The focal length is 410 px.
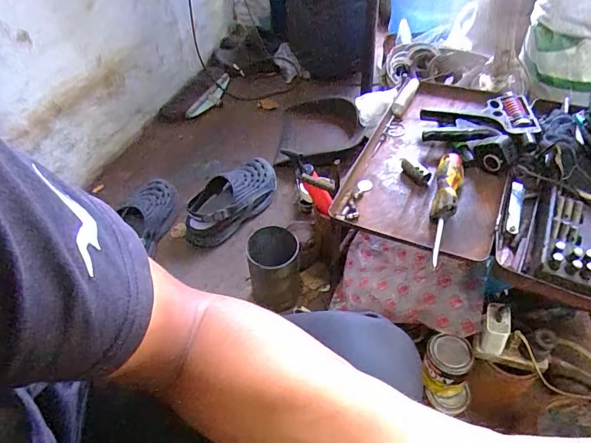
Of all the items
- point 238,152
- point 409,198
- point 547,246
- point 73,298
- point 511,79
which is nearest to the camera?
point 73,298

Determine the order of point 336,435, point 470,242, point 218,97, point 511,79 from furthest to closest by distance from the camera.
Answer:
1. point 218,97
2. point 511,79
3. point 470,242
4. point 336,435

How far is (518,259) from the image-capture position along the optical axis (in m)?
0.474

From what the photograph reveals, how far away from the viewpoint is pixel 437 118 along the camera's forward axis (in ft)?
2.050

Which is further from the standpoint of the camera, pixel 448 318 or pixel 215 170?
pixel 215 170

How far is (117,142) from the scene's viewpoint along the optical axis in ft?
3.748

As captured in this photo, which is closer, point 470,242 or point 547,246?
point 547,246

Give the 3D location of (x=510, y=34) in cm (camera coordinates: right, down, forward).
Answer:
(33.7, -29.3, 62.8)

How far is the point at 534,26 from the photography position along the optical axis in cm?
77.3

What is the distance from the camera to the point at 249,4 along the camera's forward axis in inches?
62.87

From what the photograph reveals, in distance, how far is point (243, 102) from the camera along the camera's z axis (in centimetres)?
143.7

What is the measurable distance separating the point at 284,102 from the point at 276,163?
1.199 ft

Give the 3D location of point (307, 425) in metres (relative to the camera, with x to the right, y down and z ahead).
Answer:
(0.007, 0.116, 0.235)

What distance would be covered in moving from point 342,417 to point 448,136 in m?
0.480

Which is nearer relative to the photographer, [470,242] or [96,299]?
[96,299]

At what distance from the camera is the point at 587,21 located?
0.678 meters

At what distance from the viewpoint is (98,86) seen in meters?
1.108

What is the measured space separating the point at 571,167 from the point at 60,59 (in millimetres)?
1058

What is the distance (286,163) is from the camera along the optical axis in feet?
3.593

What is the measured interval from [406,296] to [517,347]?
16.8 cm

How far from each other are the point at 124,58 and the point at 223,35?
0.555 meters

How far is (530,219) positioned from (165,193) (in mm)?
786

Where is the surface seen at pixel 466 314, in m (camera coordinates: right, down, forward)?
(0.248, 0.134, 0.583)
